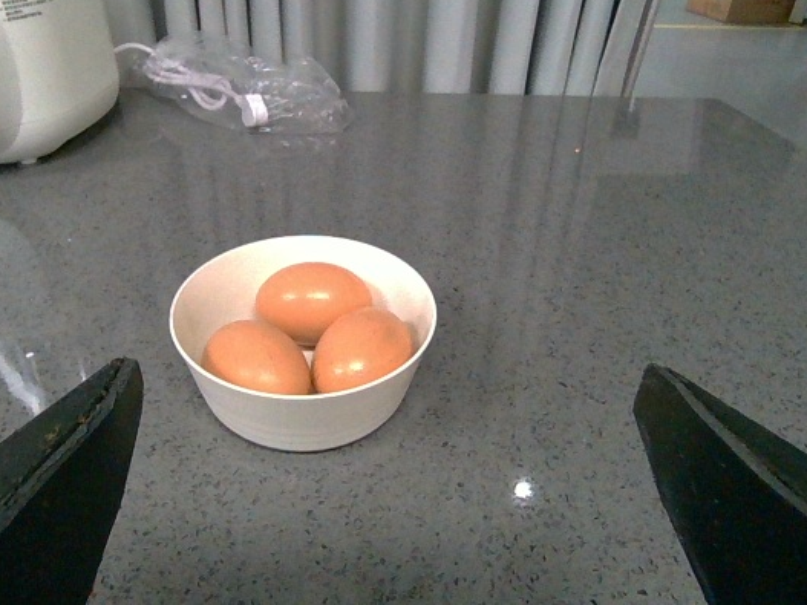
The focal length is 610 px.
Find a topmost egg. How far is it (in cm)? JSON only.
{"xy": [303, 297], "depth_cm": 29.2}
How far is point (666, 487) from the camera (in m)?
0.093
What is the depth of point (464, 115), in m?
0.662
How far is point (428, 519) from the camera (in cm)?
23.3
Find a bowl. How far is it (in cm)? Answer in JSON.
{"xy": [215, 297], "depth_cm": 29.6}
